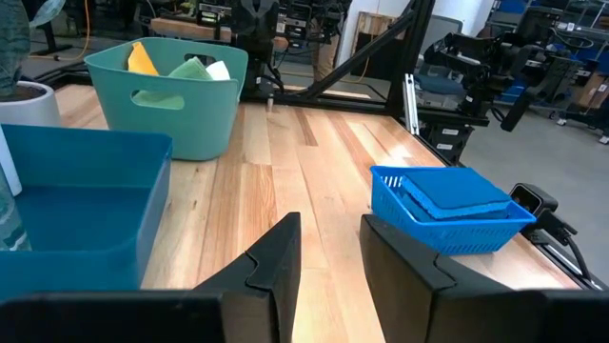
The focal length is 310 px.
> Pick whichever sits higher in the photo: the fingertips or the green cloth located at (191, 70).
the green cloth located at (191, 70)
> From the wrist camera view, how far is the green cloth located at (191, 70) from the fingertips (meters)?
0.369 m
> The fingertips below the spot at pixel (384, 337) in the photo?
no
